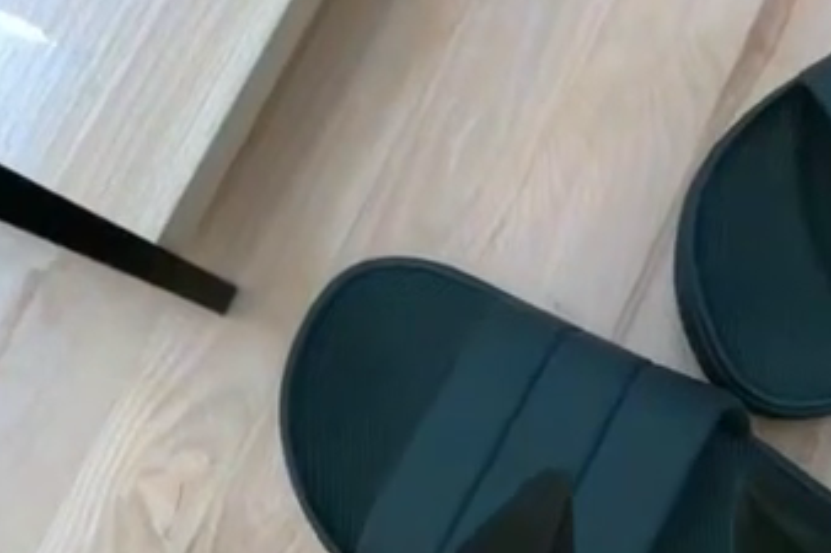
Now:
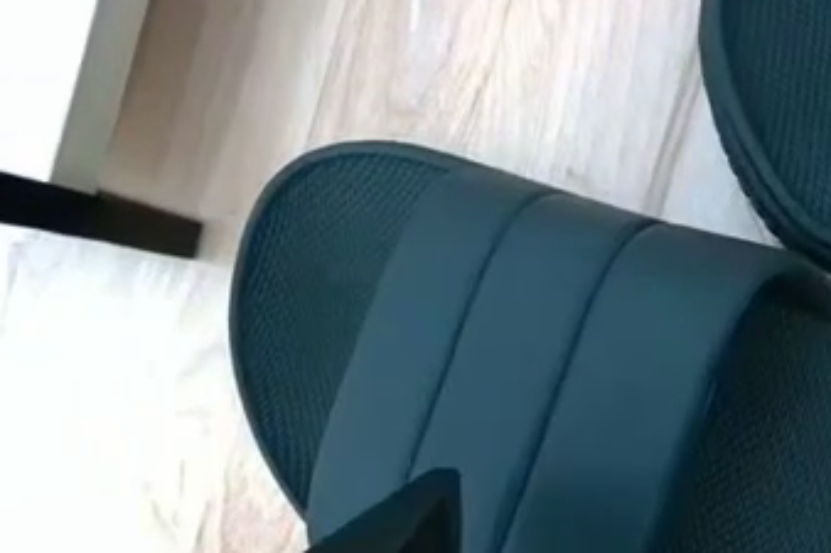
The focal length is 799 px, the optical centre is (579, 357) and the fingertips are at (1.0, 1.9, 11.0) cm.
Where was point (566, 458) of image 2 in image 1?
[584, 527]
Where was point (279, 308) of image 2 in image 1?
[331, 381]
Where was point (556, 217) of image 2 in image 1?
[584, 352]
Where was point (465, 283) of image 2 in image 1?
[516, 393]
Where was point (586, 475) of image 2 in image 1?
[596, 539]
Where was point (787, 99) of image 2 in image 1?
[729, 292]
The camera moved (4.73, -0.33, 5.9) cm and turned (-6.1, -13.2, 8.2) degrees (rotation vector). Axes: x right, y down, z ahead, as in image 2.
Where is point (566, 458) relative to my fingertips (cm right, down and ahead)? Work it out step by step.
In image 1: (584, 527)
Lens distortion: small
With the camera's turn undone = (584, 527) rotated by (6.1, 13.2, -8.2) degrees = (788, 428)
Shift in x = 788 - 566 = 222 px
Pixels from centre = 788 - 579 = 209 px
Depth = (focal length × move right - pixels from centre × move ahead) / shift = (799 × 4.73 - 209 × 5.9) / 222 = (3779.27 - 1233.1) / 222 = 2546.17 / 222 = 11.5 cm
Right of the camera = (x - centre x) × depth / focal length = (566 - 579) × 11.5 / 799 = -0.2 cm
Down from the camera = (y - centre y) × depth / focal length = (458 - 357) × 11.5 / 799 = 1.5 cm
From the fingertips = (right, down, depth) - fingertips = (-0.2, 1.5, 11.5) - (1.0, 1.9, 11.0) = (-1.2, -0.4, 0.5) cm
Would the fingertips close on that exact spot? maybe
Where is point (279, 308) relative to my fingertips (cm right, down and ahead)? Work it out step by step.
In image 1: (331, 381)
Lens distortion: small
With the camera's turn undone = (331, 381) rotated by (6.1, 13.2, -8.2) degrees = (522, 317)
Shift in x = 522 - 279 = 243 px
Pixels from centre = 522 - 579 = -57 px
Depth = (focal length × move right - pixels from centre × move ahead) / shift = (799 × 4.73 - (-57) × 5.9) / 243 = (3779.27 - (-336.3)) / 243 = 4115.57 / 243 = 16.9 cm
Right of the camera = (x - centre x) × depth / focal length = (279 - 579) × 16.9 / 799 = -6.3 cm
Down from the camera = (y - centre y) × depth / focal length = (308 - 357) × 16.9 / 799 = -1.0 cm
From the fingertips = (right, down, depth) - fingertips = (-6.3, -1.0, 16.9) - (1.0, 1.9, 11.0) = (-7.3, -2.9, 5.9) cm
Would the fingertips close on that exact spot? no
